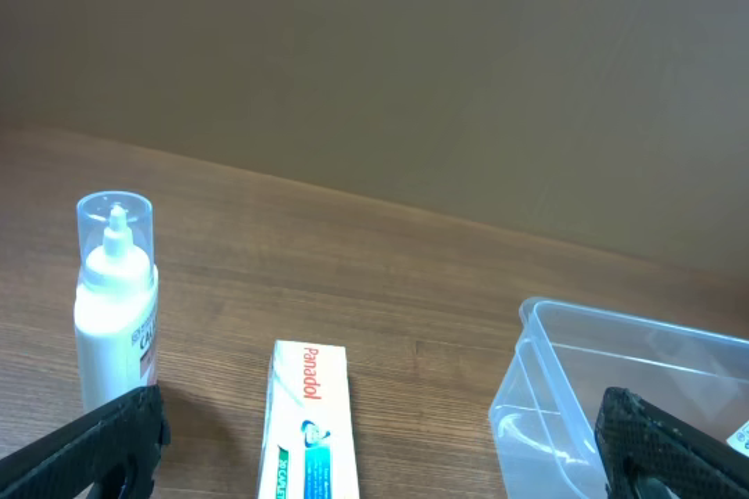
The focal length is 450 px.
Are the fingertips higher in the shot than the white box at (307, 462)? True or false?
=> true
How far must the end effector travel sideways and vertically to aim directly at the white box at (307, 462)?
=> 4.0 centimeters left; 13.2 centimeters down
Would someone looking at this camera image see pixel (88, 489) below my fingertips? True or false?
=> true
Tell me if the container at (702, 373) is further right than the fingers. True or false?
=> true
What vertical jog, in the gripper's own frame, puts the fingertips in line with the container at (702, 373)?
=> 15.3 centimeters down
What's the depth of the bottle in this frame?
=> 19.8 centimeters
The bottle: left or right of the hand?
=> left
